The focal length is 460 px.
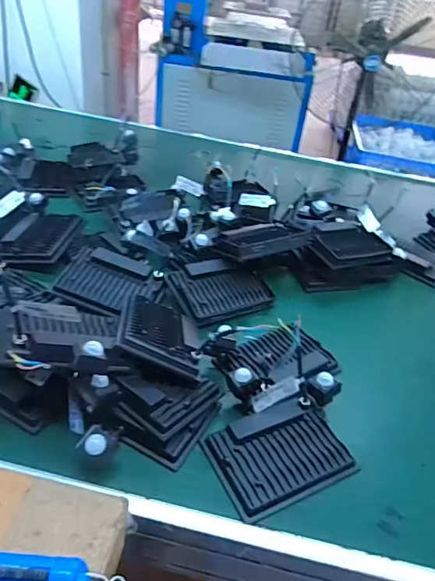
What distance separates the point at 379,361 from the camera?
91.8 cm

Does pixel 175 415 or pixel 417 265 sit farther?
pixel 417 265

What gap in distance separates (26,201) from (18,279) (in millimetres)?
243

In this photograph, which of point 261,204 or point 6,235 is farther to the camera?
point 261,204

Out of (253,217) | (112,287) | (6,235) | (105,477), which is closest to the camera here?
(105,477)

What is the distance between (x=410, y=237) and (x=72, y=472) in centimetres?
102.1

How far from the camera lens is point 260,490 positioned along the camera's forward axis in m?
0.567

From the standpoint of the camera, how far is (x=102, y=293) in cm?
83.6

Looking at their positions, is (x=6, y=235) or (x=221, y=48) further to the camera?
(x=221, y=48)

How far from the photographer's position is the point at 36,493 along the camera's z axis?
0.515m

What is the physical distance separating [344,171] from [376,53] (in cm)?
104.7

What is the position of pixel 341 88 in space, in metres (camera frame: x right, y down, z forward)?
(0.560, -0.913, 2.078)

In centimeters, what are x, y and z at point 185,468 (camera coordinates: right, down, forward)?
(-4.6, 25.4, 65.7)

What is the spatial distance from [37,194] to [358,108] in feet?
5.250

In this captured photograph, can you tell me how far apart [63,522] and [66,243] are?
0.580 meters

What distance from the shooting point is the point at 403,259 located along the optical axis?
1.020 meters

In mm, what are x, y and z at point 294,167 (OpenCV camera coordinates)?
(205, -328, 1226)

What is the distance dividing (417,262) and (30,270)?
82.3 cm

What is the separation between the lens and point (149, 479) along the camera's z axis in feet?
2.094

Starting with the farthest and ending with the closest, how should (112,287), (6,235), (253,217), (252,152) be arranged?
(252,152)
(253,217)
(6,235)
(112,287)

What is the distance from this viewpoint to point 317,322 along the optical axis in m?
1.011

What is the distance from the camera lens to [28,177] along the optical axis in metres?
1.173

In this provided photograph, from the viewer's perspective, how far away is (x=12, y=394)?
0.613 m
